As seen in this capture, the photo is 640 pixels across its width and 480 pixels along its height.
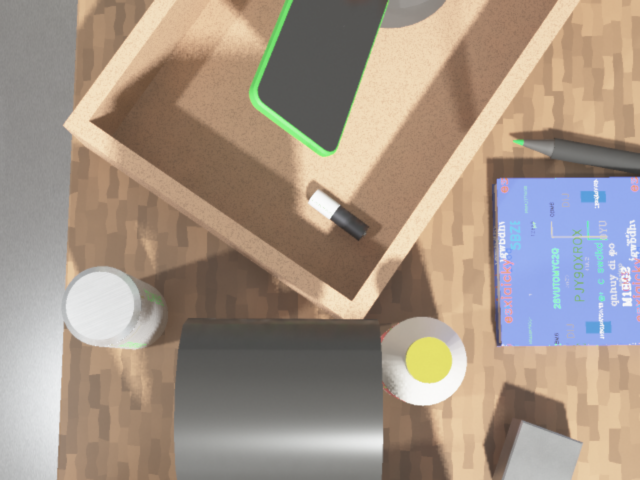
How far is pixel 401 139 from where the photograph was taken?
33.35 inches

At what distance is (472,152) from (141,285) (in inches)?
10.09

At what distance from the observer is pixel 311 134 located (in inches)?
28.60

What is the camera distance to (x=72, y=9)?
1.760 metres

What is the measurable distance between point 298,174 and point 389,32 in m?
0.138

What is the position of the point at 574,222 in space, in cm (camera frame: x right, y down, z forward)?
(19.6, -1.3, 81.7)

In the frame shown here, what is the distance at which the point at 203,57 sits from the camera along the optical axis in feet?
2.805

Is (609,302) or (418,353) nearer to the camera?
(418,353)

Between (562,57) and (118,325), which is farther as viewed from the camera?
(562,57)

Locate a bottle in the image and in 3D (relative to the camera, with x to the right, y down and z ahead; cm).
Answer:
(422, 361), at (6.6, 7.8, 68.5)

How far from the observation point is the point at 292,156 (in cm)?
84.5

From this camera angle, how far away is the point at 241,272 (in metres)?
0.837

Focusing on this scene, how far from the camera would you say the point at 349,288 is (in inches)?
32.79

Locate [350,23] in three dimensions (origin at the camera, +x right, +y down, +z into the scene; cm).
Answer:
(2.2, -15.8, 77.2)

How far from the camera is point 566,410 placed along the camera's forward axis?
0.824 m

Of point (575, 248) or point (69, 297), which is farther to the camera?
point (575, 248)

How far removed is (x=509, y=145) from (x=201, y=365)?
0.392m

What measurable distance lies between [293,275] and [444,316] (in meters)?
0.141
